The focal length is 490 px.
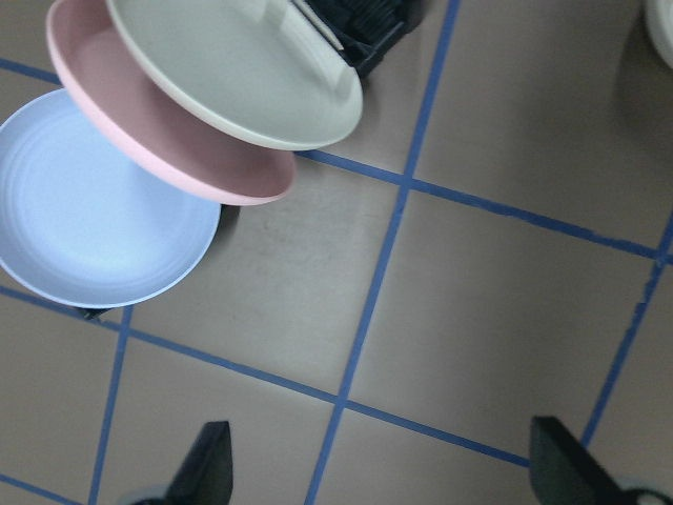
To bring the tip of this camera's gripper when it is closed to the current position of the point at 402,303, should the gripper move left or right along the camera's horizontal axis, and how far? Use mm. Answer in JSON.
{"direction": "right", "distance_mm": 50}

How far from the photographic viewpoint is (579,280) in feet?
1.503

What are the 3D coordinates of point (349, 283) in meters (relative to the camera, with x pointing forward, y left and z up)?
(0.486, -0.010, -0.029)

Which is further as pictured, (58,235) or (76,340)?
(76,340)

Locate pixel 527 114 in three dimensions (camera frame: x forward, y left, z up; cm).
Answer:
(43.7, -16.9, 12.6)

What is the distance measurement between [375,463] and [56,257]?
0.379 meters

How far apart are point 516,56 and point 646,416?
0.365 meters

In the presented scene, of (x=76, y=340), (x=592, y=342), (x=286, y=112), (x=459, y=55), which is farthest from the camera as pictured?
(x=76, y=340)

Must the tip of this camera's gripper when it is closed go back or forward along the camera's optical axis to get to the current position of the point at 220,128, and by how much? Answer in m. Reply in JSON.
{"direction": "forward", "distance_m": 0.143}

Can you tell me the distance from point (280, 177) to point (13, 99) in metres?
0.319

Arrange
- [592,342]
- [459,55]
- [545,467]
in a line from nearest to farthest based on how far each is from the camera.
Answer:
[545,467] < [459,55] < [592,342]

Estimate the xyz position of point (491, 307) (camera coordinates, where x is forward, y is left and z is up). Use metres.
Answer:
(0.474, -0.148, -0.052)

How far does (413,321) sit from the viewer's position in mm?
486

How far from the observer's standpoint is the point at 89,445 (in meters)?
0.558

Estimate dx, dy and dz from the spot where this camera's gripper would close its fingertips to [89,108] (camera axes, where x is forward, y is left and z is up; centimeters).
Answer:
(11.7, 15.4, 14.0)

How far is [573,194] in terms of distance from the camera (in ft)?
1.460

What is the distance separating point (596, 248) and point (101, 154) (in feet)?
1.543

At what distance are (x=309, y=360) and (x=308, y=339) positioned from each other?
0.91 inches

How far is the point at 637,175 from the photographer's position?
435mm

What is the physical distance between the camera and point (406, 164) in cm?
45.8

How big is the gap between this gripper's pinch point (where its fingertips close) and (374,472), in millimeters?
403

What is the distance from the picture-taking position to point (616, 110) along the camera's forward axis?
0.428 meters

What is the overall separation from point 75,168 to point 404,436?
1.371 feet

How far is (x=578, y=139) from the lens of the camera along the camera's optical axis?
43.6 centimetres

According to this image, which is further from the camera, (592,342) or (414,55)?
(592,342)

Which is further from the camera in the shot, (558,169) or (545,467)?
(558,169)

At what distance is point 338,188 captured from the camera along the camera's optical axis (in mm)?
470
